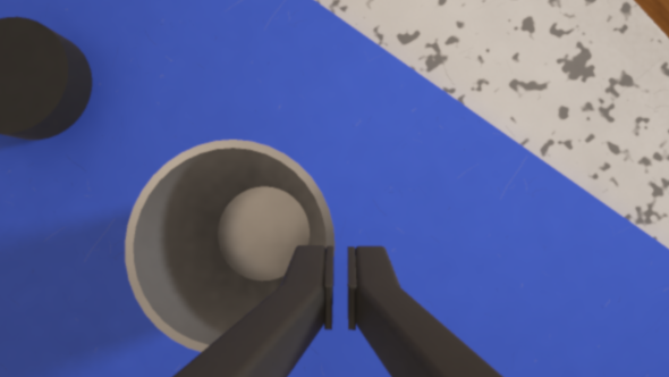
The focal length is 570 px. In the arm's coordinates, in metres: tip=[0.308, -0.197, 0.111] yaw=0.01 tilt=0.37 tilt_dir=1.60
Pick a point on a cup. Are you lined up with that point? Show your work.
Cup: at (219, 236)
Spot straight below the gripper: (342, 234)
Error right in the image: about -0.062 m
Error up in the image: about -0.001 m
Image right, in the arm's axes = (cos(yaw), sin(yaw)) = (cos(0.01), sin(0.01)) = (1.000, 0.010)
Image up, in the arm's axes = (-sin(yaw), cos(yaw)) = (-0.010, 1.000)
Move = error right * image right + error up * image up = -0.062 * (1.000, 0.010) + (-0.001) * (-0.010, 1.000) = (-0.062, -0.002) m
Target = tip + move = (0.308, -0.197) + (-0.062, -0.002) = (0.246, -0.199) m
Distance to move = sqrt((-0.062)^2 + (-0.002)^2) = 0.062 m
Lined up (within 0.02 m)? 0.062 >= 0.02, so no
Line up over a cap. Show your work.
Cap: at (24, 80)
Spot straight below the gripper: (342, 234)
Error right in the image: about -0.157 m
Error up in the image: about 0.075 m
Image right, in the arm's axes = (cos(yaw), sin(yaw)) = (cos(0.01), sin(0.01)) = (1.000, 0.010)
Image up, in the arm's axes = (-sin(yaw), cos(yaw)) = (-0.010, 1.000)
Move = error right * image right + error up * image up = -0.157 * (1.000, 0.010) + 0.075 * (-0.010, 1.000) = (-0.158, 0.073) m
Target = tip + move = (0.308, -0.197) + (-0.158, 0.073) = (0.150, -0.124) m
Distance to move = sqrt((-0.158)^2 + 0.073^2) = 0.174 m
Lined up before the move (within 0.02 m)? 0.174 >= 0.02, so no
